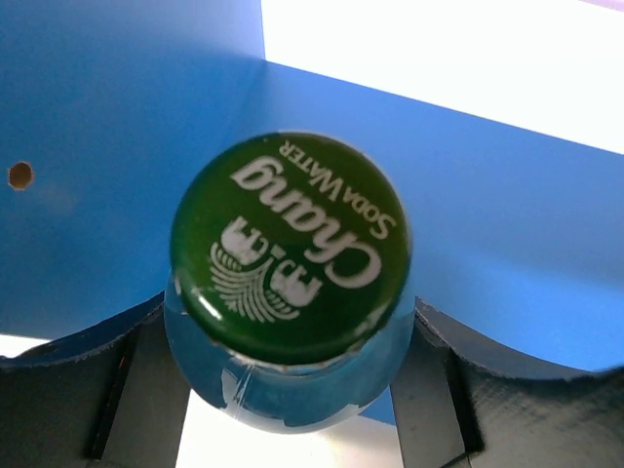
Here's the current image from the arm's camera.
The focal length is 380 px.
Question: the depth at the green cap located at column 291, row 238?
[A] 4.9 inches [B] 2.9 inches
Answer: [B] 2.9 inches

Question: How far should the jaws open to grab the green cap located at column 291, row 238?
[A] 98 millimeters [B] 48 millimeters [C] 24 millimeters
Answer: [B] 48 millimeters

